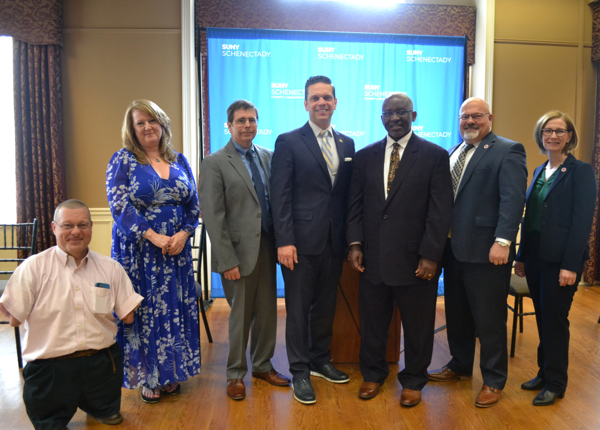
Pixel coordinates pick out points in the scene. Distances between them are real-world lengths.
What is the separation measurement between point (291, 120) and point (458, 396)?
3085 mm

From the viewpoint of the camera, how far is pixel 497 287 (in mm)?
2213

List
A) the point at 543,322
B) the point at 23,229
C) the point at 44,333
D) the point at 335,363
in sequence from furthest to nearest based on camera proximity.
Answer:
the point at 23,229, the point at 335,363, the point at 543,322, the point at 44,333

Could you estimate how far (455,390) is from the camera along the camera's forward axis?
241 centimetres

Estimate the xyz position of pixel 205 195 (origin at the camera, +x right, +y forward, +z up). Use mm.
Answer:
(-519, 2293, 110)

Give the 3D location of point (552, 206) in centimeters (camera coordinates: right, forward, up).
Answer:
(134, 221, 5)

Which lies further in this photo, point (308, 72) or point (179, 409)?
point (308, 72)

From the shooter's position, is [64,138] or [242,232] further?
[64,138]

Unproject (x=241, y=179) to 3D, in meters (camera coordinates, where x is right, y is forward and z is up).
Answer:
(-0.33, 2.31, 0.20)

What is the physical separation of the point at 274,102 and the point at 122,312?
2.93 metres

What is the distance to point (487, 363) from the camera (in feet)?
7.47

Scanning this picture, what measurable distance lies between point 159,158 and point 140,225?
43 cm

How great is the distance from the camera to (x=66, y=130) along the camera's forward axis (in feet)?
14.1

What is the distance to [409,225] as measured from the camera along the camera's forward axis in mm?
2145

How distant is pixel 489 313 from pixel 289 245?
113 cm

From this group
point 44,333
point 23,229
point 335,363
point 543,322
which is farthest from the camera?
point 23,229

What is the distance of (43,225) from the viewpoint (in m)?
4.21

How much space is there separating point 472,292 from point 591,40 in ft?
13.7

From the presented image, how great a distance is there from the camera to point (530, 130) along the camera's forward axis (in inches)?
186

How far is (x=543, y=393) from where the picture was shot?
2273mm

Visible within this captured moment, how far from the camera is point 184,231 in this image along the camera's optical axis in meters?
2.27

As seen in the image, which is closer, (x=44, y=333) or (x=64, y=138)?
(x=44, y=333)

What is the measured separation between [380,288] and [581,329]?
2.24 m
